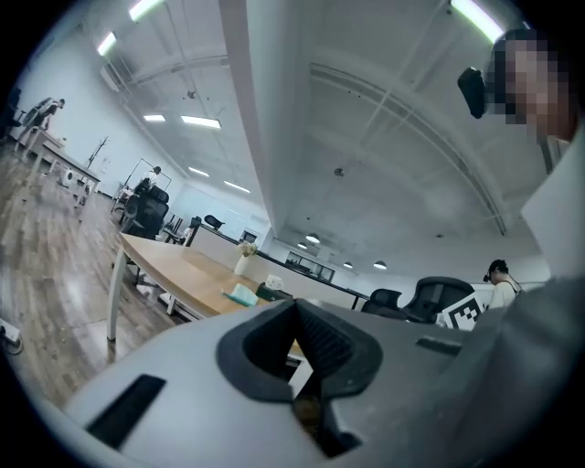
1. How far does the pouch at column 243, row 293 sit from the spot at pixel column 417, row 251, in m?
6.13 m
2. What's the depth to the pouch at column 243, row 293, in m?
0.66 m
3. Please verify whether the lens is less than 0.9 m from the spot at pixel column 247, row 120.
No
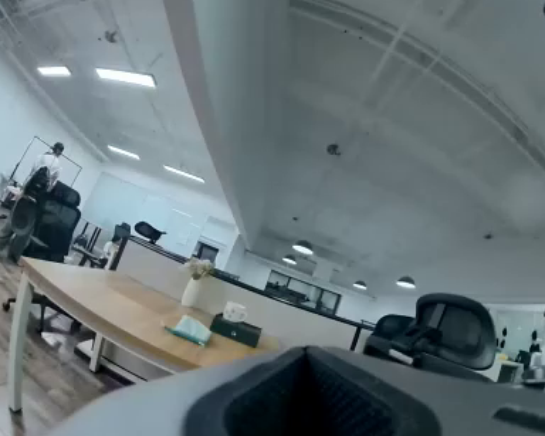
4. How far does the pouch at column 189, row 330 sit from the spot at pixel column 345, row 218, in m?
4.75 m
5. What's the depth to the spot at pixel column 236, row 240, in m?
5.81 m
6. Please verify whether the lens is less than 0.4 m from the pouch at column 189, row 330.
No
